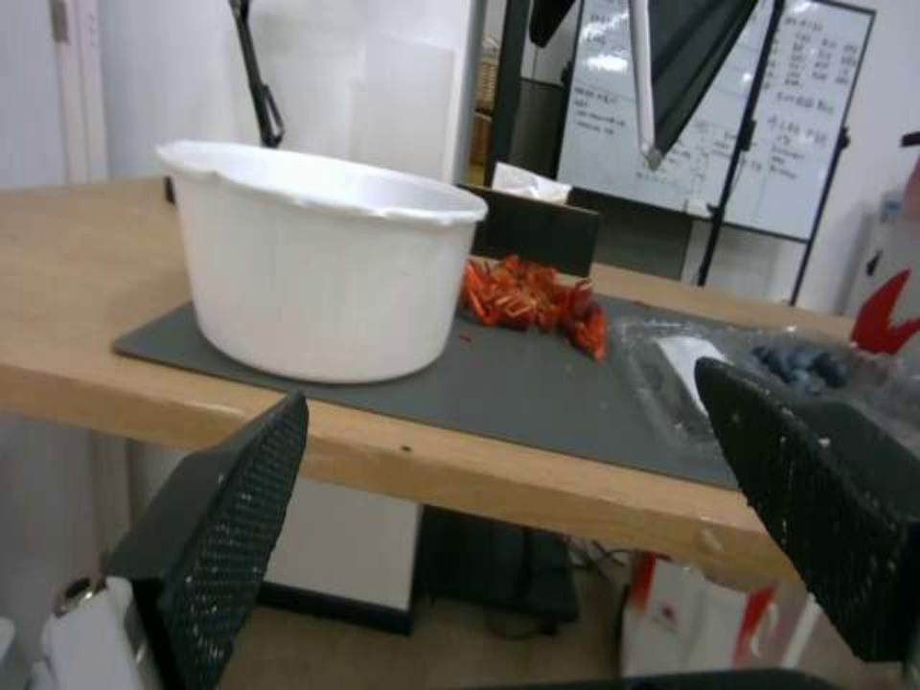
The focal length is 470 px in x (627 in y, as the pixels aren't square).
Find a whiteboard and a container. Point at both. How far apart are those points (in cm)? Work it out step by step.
Whiteboard: at (819, 44), depth ≈ 228.4 cm
Container: at (324, 262), depth ≈ 26.0 cm
Difference in the image plane ≈ 215.4 cm
Depth difference = 228.4 - 26.0 = 202.4 cm
Distance = √(difference in the image plane² + depth difference²) = √(215.4² + 202.4²) = 295.6 cm
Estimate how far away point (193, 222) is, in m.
0.275
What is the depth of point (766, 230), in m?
2.529
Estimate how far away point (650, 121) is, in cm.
102.9
